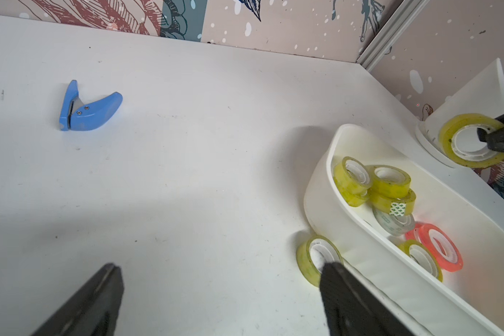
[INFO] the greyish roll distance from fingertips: 31.5 cm
